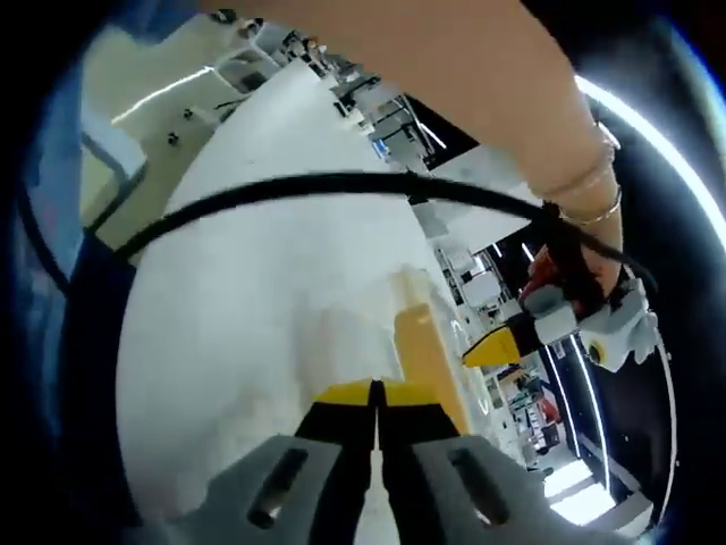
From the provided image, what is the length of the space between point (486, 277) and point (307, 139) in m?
2.60

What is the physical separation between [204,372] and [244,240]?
0.09 m

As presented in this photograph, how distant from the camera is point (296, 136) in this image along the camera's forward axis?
12.15 inches

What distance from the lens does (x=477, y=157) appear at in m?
3.16

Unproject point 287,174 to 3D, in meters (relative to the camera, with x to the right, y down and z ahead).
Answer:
(-0.098, -0.111, 0.232)

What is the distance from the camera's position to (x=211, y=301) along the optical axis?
0.325ft

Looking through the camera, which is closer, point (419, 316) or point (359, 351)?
point (419, 316)

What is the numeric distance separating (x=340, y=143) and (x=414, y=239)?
1.511 feet

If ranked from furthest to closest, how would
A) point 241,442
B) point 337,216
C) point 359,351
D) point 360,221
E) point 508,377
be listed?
1. point 508,377
2. point 360,221
3. point 337,216
4. point 359,351
5. point 241,442

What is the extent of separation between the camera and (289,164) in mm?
246

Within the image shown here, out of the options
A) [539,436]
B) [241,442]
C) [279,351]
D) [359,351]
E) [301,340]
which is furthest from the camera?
[539,436]

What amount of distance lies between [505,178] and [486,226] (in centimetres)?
76.9

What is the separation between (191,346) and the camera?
78 millimetres

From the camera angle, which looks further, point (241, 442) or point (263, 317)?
point (263, 317)

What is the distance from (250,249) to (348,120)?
105.5cm

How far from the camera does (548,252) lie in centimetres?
17.9

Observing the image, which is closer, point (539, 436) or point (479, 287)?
point (479, 287)

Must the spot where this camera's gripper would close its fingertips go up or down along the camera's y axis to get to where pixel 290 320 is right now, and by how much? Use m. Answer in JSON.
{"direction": "up", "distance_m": 0.026}

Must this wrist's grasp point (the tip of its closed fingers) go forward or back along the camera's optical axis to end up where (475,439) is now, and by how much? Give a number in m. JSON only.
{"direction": "back", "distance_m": 0.074}

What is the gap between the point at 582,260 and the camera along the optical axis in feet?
0.49

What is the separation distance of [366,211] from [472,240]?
327.1 centimetres

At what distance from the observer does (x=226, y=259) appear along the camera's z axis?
11.9 centimetres

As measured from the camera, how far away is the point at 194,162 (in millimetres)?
115

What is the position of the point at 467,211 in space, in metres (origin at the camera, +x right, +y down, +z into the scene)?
(1.186, -0.838, 2.884)

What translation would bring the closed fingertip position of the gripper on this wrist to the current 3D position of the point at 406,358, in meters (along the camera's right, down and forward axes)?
(0.008, -0.003, 0.018)

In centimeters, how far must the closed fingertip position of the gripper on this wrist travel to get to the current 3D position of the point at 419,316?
4.1

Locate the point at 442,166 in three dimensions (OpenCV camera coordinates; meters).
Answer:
(1.052, -1.750, 3.428)
